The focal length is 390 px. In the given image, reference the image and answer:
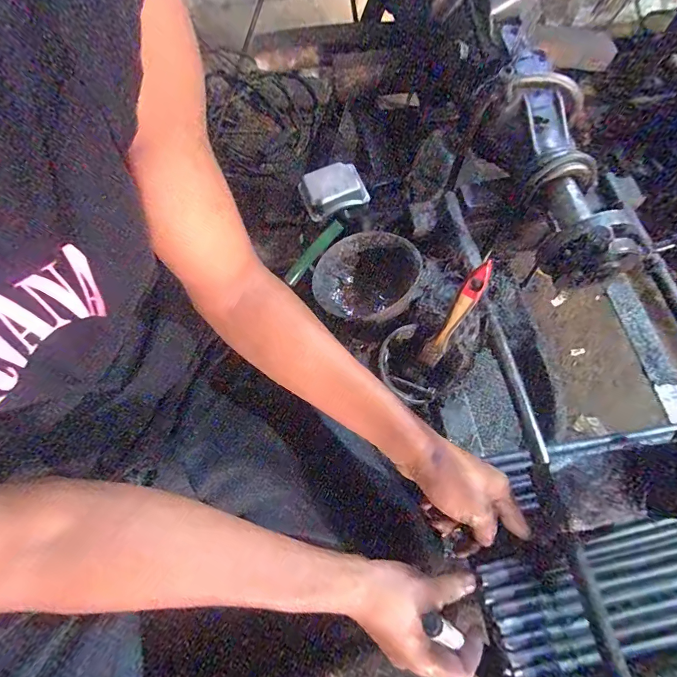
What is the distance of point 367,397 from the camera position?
1.192ft

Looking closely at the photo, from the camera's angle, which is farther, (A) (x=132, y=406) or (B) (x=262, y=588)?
(A) (x=132, y=406)

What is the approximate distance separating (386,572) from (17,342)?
323mm

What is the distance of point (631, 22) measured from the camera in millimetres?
1687

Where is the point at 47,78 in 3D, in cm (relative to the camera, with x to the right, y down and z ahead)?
(-14.5, -12.9, 19.6)

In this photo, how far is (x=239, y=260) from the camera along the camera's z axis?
0.338m

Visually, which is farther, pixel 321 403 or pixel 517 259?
pixel 517 259

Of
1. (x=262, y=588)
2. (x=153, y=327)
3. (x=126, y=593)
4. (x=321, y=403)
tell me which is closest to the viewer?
(x=126, y=593)

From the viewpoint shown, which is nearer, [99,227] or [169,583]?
[99,227]

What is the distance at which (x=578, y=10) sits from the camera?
1516 mm

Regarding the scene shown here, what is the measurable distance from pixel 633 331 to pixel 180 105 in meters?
0.572

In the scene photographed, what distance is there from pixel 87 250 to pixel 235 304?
13.4 cm

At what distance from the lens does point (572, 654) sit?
338 millimetres

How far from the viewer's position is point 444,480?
33.6 cm

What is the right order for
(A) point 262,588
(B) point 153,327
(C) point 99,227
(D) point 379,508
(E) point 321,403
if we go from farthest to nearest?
1. (D) point 379,508
2. (E) point 321,403
3. (B) point 153,327
4. (A) point 262,588
5. (C) point 99,227

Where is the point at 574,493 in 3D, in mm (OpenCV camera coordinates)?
(200, 132, 333)

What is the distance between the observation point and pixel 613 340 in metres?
1.131

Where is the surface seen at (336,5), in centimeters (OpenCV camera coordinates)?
(-0.6, -117.3, 138.3)

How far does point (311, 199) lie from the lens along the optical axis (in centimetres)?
54.8

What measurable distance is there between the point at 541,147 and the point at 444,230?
137 mm

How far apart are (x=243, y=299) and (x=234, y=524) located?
19.6cm

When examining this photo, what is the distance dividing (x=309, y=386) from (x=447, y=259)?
22.2 centimetres

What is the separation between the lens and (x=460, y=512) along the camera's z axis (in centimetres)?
33.2
